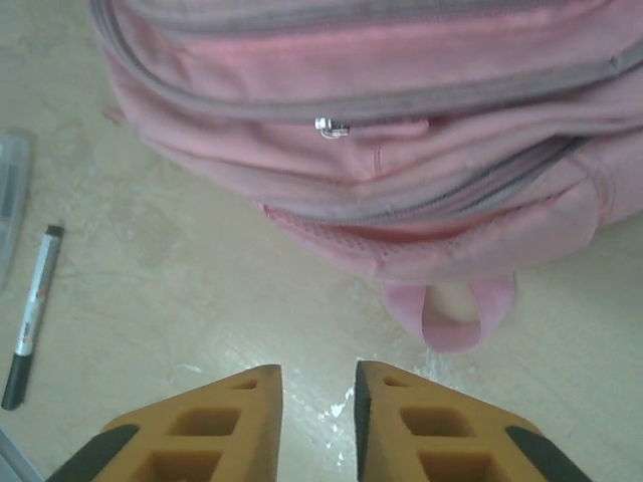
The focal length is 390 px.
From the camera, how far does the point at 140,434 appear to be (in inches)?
2.41

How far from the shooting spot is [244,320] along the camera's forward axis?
238mm

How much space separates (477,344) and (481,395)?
2.4cm

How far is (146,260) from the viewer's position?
0.886 ft

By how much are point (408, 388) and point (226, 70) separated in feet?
0.459

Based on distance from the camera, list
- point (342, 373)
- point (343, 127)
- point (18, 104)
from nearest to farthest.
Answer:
1. point (343, 127)
2. point (342, 373)
3. point (18, 104)

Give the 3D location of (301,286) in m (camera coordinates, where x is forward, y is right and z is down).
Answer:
(0.227, -0.012, 0.027)

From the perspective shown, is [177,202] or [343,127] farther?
[177,202]

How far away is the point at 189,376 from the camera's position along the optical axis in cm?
24.8

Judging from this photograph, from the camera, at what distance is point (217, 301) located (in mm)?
246

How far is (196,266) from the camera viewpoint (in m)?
0.254

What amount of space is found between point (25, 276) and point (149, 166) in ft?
0.482

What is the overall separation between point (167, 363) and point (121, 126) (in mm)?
176

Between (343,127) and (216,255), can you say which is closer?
(343,127)

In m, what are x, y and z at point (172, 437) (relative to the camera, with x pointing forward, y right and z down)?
(0.061, -0.024, 0.031)

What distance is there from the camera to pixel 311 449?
21.5cm

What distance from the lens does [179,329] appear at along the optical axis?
0.835 feet

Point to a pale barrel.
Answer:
(30, 316)
